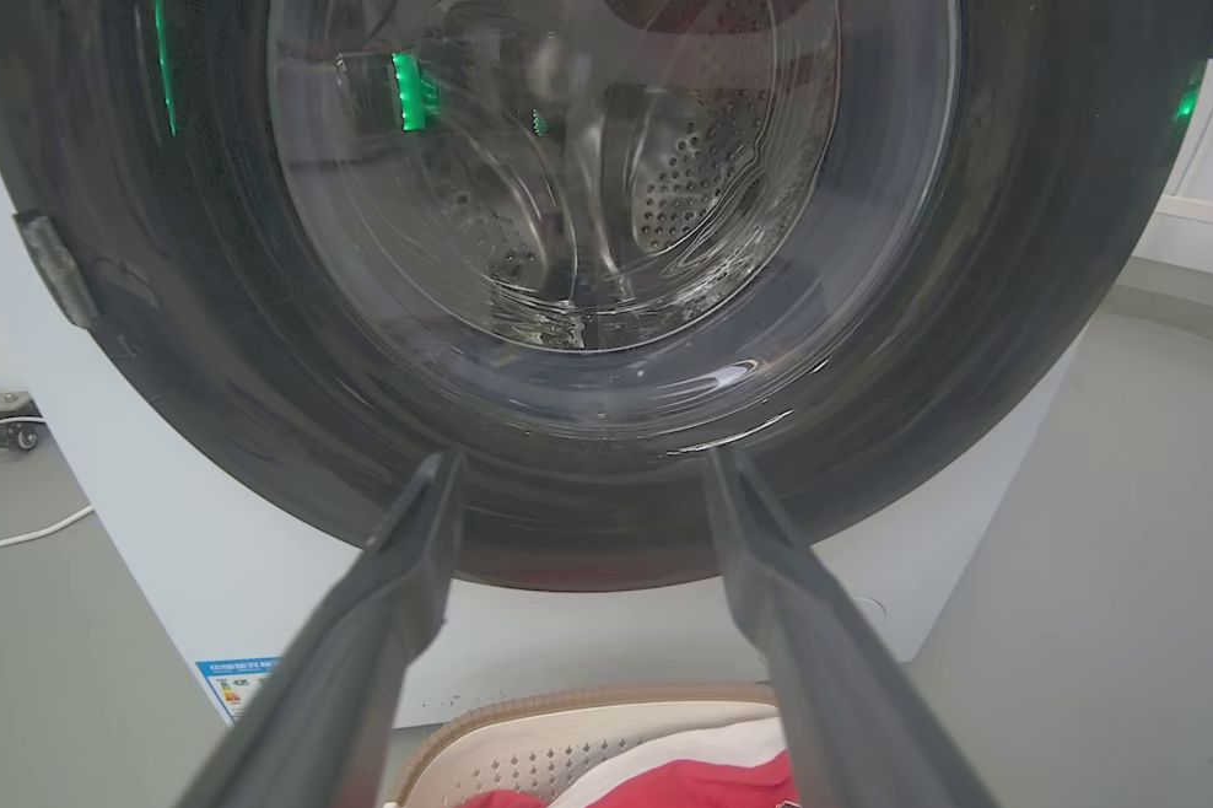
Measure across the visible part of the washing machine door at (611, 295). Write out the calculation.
True size: about 47.6 cm
Edge pixels: (54, 295), (1105, 295)
Size in pixels = 1105 - 54 = 1051 px
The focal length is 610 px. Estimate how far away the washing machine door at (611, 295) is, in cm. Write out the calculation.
Distance = focal length * true size / size in pixels = 610 * 47.6 / 1051 = 27.6 cm
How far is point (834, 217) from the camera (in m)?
0.330
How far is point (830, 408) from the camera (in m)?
0.334
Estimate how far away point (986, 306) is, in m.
0.302
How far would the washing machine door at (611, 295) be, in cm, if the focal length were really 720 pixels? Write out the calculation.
Distance = focal length * true size / size in pixels = 720 * 47.6 / 1051 = 32.6 cm
